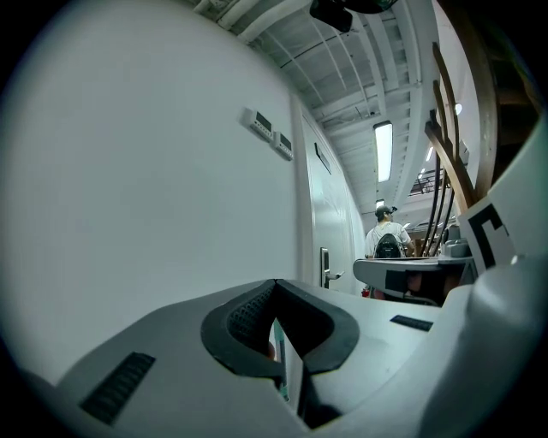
Checking: how far is the spot at (x=247, y=227) from my camera right now, in cm? Leave out the unit.
=> 25.9
is the spot at (x=284, y=284) more distant from the lens than the spot at (x=306, y=109)
(yes/no)
=> no
How much is the distance from the spot at (x=247, y=227) to the spot at (x=381, y=267), in cm? Leave out the unit.
=> 22.8
Is the spot at (x=254, y=101) less than 15 cm away from where the picture was taken? (yes/no)
=> no
From this vantage point, how far off is the spot at (x=341, y=267), in cm? Leave out the unit.
=> 82.2
Please compute the straight-line distance between the spot at (x=306, y=109) and the spot at (x=171, y=172). Use cm. Leave out the unit.
=> 119.4
The spot at (x=171, y=172) vs the spot at (x=381, y=267): is the first one farther from the camera? (yes/no)
=> yes
How far is the spot at (x=254, y=101) away from the spot at (x=284, y=284), in cm? Leave out the unit.
=> 53.1
